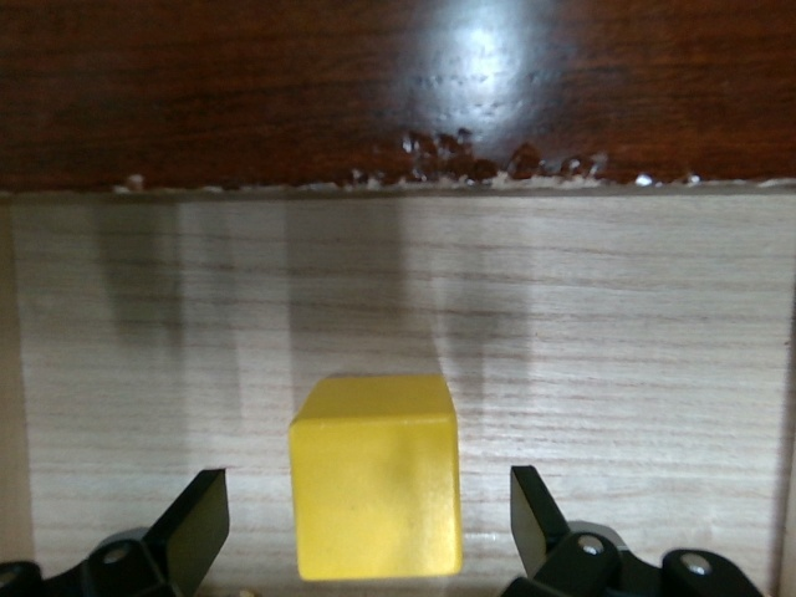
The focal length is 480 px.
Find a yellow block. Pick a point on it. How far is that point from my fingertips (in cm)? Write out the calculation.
Where the fingertips would meet: pixel (369, 475), depth ≈ 16.4 cm
Yellow block: pixel (374, 448), depth ≈ 13.8 cm
Forward = object depth − fingertip depth = 13.8 − 16.4 = -2.6 cm
Right of the fingertips ≈ 0.3 cm
Down from the fingertips ≈ -1.7 cm
Distance = √(forward² + right² + down²) = √((-2.6)² + 0.3² + (-1.7)²) = 3.1 cm
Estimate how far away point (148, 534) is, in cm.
11.5
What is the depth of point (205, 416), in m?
0.19
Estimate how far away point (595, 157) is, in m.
0.09
